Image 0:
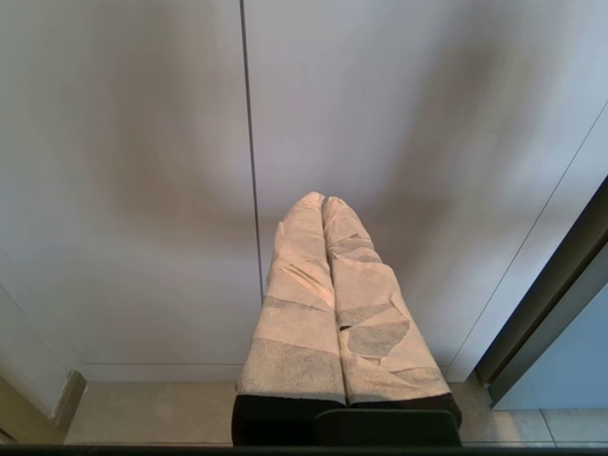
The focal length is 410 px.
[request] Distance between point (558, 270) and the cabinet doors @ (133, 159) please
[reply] roughly 29.8 inches
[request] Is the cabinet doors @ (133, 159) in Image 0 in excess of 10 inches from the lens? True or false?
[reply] true
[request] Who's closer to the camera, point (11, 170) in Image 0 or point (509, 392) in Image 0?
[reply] It looks like point (11, 170) in Image 0 is nearer.
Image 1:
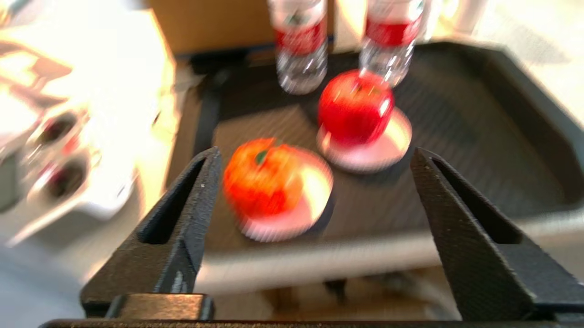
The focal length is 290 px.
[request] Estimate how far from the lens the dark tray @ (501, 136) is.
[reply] It's 13.4 inches away.
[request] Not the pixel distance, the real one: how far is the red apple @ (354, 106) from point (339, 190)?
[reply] It's about 3.5 inches.
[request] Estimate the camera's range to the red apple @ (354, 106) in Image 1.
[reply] About 11.6 inches.
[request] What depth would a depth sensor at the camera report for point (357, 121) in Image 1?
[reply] 11.9 inches from the camera.
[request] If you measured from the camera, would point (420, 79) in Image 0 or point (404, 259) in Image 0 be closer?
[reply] That's point (420, 79) in Image 0.
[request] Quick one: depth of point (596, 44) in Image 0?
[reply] 19.2 inches.
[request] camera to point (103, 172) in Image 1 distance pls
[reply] I'd estimate 12.1 inches.
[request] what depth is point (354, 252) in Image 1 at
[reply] Looks like 11.0 inches.
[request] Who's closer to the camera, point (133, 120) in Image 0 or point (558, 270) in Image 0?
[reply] point (133, 120) in Image 0
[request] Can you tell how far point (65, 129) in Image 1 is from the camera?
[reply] It's about 13.5 inches away.
